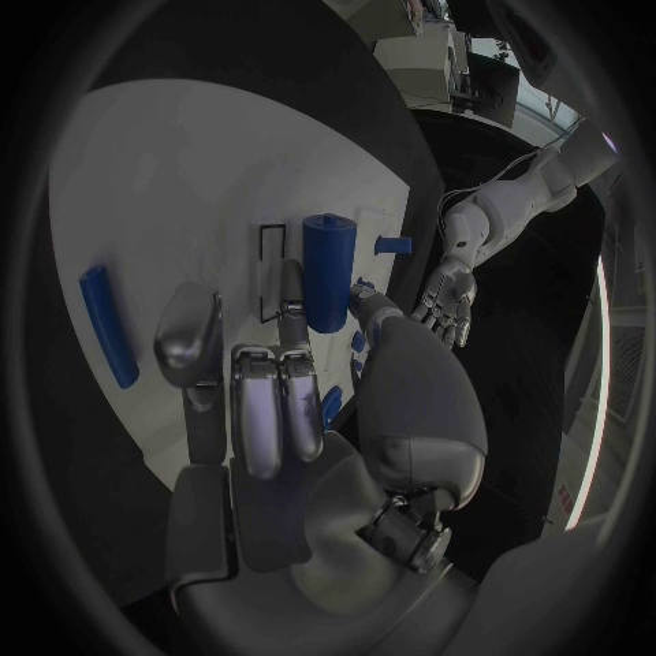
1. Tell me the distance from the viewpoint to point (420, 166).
In camera coordinates, point (420, 166) has a depth of 275 millimetres.
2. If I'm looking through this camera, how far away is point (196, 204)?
Point (196, 204) appears at a camera distance of 76 millimetres.
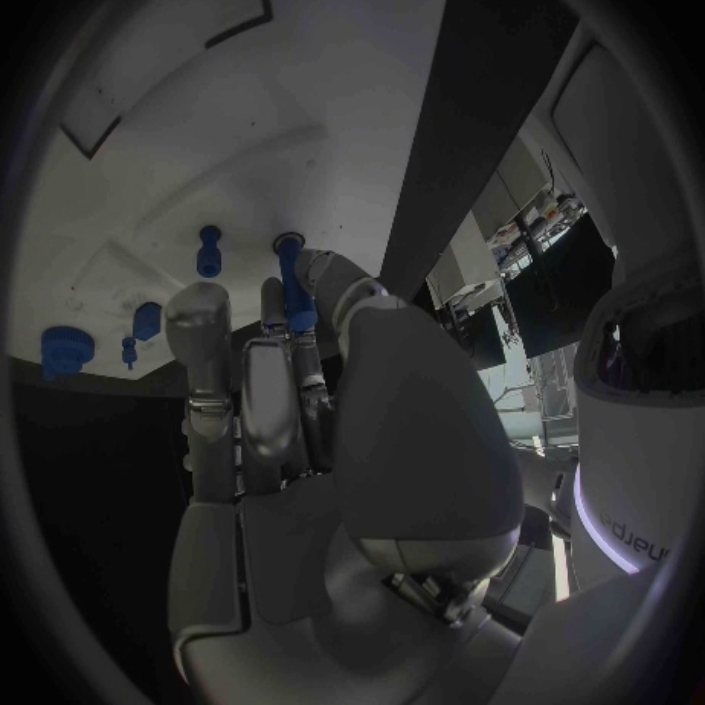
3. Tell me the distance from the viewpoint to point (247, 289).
In camera coordinates, point (247, 289) has a depth of 158 millimetres.
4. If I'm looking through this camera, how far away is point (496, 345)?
Point (496, 345) appears at a camera distance of 1269 millimetres.
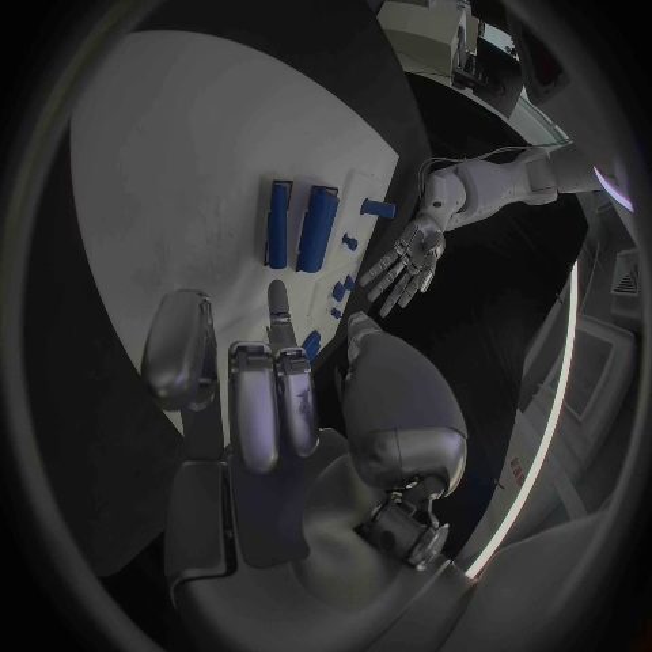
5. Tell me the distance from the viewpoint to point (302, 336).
In camera coordinates, point (302, 336) has a depth of 339 millimetres.
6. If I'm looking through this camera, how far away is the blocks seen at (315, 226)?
The blocks seen at (315, 226) appears at a camera distance of 166 millimetres.
